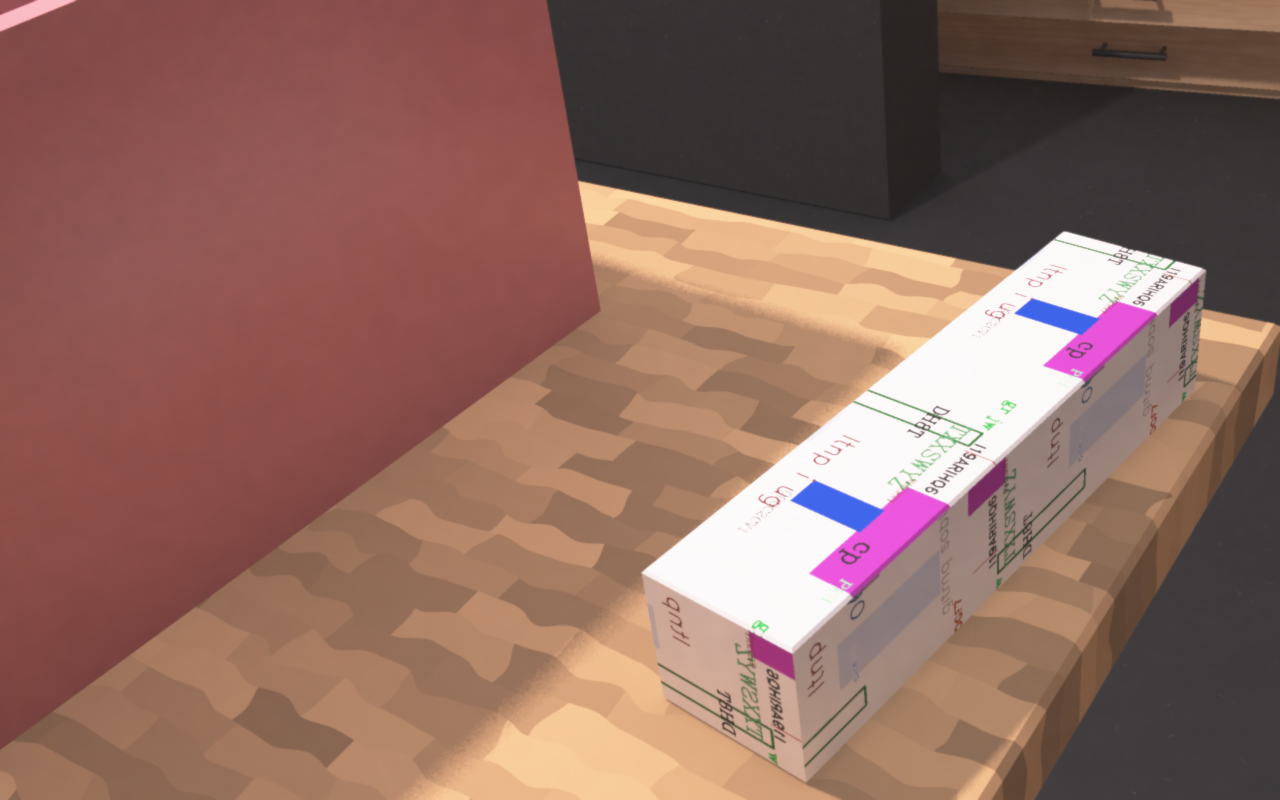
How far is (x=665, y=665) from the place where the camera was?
36.0cm

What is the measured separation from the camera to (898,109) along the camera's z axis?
1901 mm

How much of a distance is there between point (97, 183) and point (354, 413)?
11.5 cm

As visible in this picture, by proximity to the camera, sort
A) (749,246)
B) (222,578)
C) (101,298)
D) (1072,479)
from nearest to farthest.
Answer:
(101,298) < (1072,479) < (222,578) < (749,246)

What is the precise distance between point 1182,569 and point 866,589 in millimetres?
1119

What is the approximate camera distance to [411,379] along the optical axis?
466mm

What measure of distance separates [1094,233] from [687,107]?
22.86 inches

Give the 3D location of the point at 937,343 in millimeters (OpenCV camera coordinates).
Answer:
(82, -16, 406)

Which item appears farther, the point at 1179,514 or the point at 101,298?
the point at 1179,514

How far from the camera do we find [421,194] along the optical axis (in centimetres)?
44.7

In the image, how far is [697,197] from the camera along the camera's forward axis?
6.872ft

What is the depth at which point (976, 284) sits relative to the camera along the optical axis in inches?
20.10

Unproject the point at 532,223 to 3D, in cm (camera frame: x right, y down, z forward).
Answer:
(-3.6, -5.9, 48.9)

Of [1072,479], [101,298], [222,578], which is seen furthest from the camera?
[222,578]

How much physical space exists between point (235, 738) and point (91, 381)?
9.9 centimetres

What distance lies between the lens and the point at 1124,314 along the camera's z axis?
406 millimetres

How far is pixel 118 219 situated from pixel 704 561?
17.0cm

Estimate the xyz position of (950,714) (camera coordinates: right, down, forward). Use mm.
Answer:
(74, 75, 353)

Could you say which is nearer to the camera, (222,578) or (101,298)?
(101,298)

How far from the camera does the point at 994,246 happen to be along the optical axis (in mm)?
1872

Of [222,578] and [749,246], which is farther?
[749,246]

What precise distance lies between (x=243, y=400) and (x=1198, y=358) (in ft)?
0.948

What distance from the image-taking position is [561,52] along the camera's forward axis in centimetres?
214.6
